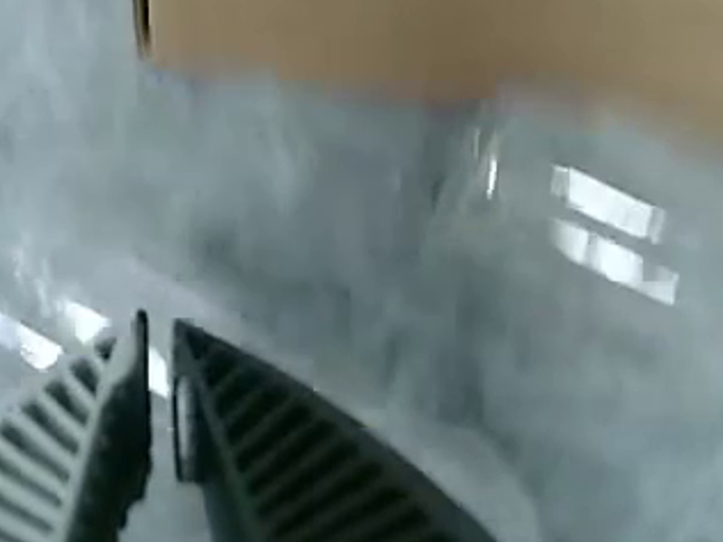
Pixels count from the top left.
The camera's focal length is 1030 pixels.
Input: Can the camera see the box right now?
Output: yes
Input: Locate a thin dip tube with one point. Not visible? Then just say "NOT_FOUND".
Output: NOT_FOUND
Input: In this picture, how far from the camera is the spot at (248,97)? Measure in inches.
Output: 7.4 inches
